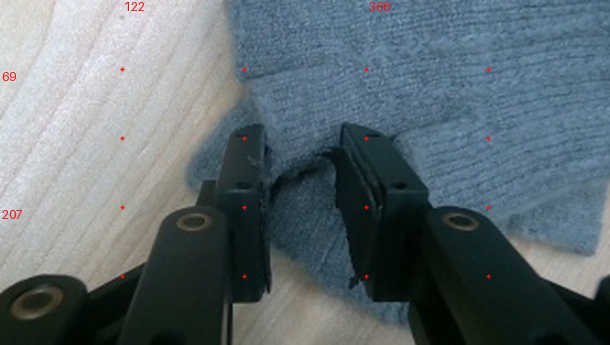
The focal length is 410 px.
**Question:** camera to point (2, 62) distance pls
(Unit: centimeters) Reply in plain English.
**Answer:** Seen from the camera, point (2, 62) lies at a depth of 10.6 centimetres.

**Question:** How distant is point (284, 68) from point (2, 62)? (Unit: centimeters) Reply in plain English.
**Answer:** Point (2, 62) and point (284, 68) are 7.9 centimetres apart.

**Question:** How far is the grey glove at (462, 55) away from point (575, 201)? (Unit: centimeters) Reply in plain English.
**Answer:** The distance separating the grey glove at (462, 55) and point (575, 201) is roughly 5.0 centimetres.

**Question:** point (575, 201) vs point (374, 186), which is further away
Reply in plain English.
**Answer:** In this photo, of point (575, 201) and point (374, 186), the more distant one is point (575, 201).

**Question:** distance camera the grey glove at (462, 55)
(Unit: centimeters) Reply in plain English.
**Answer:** Looking through the camera, the grey glove at (462, 55) is about 10.4 centimetres away.

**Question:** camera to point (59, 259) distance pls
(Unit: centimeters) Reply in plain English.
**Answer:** The camera is separated from point (59, 259) by 10.6 centimetres.

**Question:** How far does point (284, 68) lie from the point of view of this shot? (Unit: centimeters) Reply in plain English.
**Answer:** From the lens, point (284, 68) is about 9.7 centimetres away.

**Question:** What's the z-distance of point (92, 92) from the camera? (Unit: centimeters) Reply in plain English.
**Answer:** The distance from the camera to point (92, 92) is 11.0 centimetres.

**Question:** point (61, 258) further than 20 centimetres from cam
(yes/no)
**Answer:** No

